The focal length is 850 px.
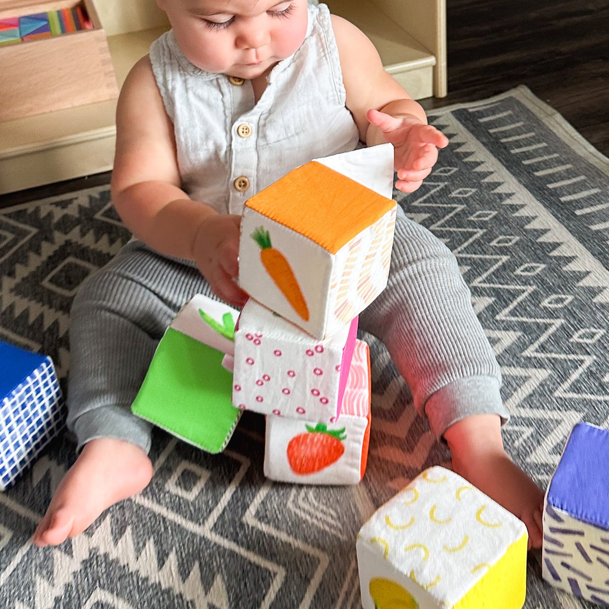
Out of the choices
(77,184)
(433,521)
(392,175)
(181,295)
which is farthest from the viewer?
(77,184)

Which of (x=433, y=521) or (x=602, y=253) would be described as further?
(x=602, y=253)

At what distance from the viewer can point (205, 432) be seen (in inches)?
33.2

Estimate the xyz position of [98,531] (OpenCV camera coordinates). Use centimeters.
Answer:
(-20, 21, 81)

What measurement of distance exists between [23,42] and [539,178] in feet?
2.80

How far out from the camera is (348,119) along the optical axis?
3.26ft

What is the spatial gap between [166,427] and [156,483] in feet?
0.20

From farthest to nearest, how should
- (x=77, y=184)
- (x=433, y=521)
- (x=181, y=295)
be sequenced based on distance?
(x=77, y=184) > (x=181, y=295) > (x=433, y=521)

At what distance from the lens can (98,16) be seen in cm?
157

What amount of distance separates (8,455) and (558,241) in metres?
0.73

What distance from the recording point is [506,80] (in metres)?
1.55

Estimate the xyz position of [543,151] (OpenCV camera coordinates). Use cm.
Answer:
(38, -24, 132)

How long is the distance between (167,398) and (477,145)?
75cm

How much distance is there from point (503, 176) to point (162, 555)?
78 cm

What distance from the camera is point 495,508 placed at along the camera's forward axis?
26.1 inches

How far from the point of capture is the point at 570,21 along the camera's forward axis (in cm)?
174

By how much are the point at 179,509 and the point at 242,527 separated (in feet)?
0.22

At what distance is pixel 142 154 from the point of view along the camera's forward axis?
0.95 meters

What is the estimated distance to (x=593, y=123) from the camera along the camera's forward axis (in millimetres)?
1388

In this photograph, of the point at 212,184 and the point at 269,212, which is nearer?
the point at 269,212

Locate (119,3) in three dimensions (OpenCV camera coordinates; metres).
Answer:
(-0.37, -0.61, 1.70)

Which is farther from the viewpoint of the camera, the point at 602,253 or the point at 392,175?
the point at 602,253

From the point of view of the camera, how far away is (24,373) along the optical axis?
2.77 ft
